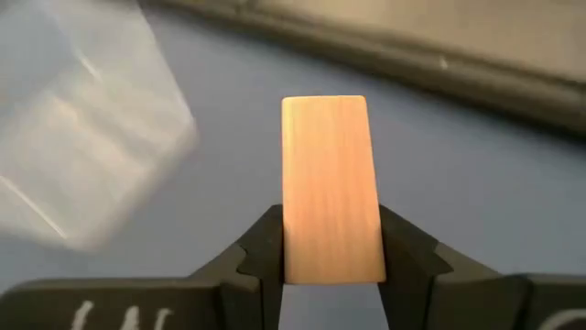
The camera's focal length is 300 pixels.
Input: Please tell me the depth of the point at [488, 219] as seen from the camera. I need it in mm. A rough figure will do. Tell me briefly.
Output: From the viewpoint of this photo, the point at [488, 219] is 151 millimetres away.
Input: Please report the distance between the lens and the point at [497, 205]. I need it in mm. A rough figure will do. Tell me briefly.
Output: In camera coordinates, the point at [497, 205] has a depth of 154 millimetres.
Input: How far is the point at [532, 216] from me, looking through this camera, in mm? A rough figure will do. Tell me briefly.
Output: From the lens, the point at [532, 216] is about 147 millimetres away.
